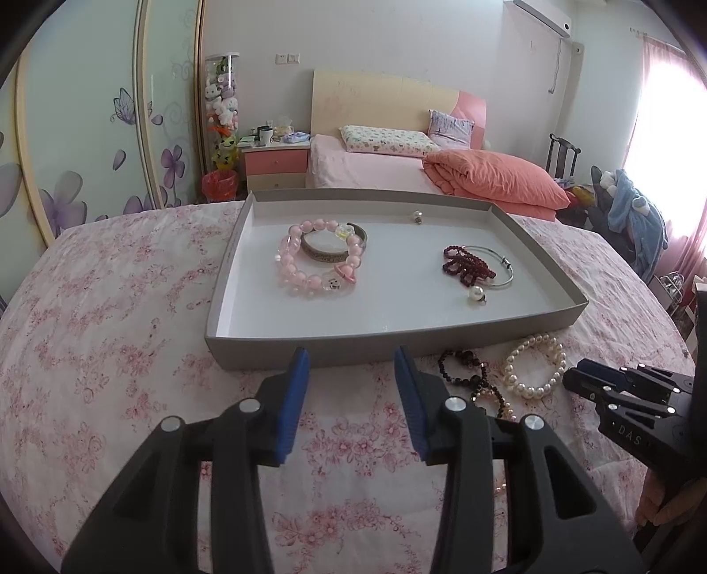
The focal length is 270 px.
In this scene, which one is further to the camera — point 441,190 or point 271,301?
point 441,190

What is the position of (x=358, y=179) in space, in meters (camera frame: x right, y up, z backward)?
(0.030, 0.530, -1.247)

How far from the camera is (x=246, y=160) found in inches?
64.09

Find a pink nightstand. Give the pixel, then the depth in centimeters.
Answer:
[276, 166], 169.9 centimeters

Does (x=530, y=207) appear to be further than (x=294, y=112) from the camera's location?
No

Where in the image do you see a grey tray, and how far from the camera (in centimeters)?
(389, 342), 16.0 centimeters

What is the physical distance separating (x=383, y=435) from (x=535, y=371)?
0.452 feet

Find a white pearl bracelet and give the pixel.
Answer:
(537,371)

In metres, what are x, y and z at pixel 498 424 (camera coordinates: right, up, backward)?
(0.044, -0.041, -0.065)

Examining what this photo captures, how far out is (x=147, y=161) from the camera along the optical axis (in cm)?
100.4

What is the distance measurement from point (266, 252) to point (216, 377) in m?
0.137

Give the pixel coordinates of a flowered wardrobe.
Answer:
[89,146]

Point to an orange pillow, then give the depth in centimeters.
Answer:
(495, 177), 103.0 centimeters

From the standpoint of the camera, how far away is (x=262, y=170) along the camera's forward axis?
169.9 centimetres

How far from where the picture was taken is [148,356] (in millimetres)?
155

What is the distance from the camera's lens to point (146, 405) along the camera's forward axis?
0.420ft

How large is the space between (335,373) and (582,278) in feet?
1.226

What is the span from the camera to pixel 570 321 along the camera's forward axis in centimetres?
20.6

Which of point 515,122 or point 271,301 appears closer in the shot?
point 271,301

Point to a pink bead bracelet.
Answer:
[321,261]

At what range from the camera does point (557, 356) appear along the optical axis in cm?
18.7

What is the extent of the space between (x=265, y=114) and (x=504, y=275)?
2.136 m

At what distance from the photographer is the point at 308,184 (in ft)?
5.372
